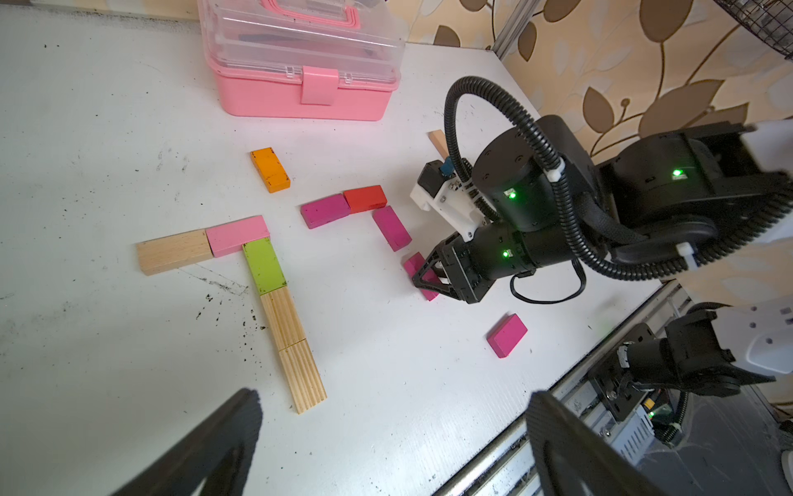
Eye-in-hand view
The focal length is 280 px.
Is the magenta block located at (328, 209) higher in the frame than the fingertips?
yes

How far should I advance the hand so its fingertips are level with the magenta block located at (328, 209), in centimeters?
28.7

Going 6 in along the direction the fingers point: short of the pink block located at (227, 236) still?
yes

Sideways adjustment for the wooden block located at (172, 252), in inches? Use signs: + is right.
-9.0

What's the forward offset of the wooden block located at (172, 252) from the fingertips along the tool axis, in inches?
7.4

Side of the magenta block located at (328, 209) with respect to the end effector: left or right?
left

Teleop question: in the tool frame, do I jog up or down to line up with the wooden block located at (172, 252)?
down

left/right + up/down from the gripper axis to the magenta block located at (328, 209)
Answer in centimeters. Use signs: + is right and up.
(-8.8, -3.7)

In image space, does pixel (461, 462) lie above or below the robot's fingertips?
below

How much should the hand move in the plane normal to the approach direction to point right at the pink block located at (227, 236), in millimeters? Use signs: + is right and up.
(-187, -41)

